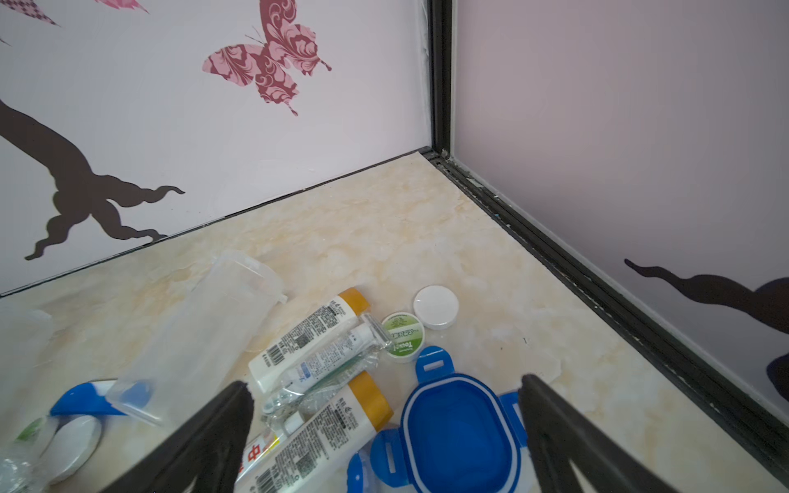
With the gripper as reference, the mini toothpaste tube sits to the left.
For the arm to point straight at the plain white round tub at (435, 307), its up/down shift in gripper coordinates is 100 mm down.
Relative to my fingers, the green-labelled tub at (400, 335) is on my right.
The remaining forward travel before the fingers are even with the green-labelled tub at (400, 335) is 138 mm.
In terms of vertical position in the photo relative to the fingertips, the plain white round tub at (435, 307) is further up.
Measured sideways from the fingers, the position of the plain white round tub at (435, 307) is 51 mm to the right.
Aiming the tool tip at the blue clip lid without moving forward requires 55 mm to the right and 133 mm down.
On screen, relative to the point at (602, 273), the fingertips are lower.
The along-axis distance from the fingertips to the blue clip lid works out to 67 mm.
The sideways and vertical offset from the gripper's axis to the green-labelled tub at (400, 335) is 14 mm to the right and 112 mm down.
